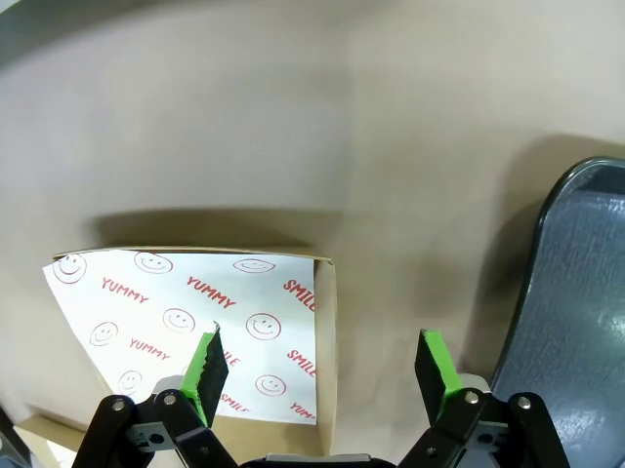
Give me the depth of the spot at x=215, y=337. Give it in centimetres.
12.7 cm

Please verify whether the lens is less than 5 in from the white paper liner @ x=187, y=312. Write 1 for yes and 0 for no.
0

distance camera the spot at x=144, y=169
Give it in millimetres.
141 mm

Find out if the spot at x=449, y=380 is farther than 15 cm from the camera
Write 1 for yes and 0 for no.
0

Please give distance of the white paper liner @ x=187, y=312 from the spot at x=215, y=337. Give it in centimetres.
4.9 cm

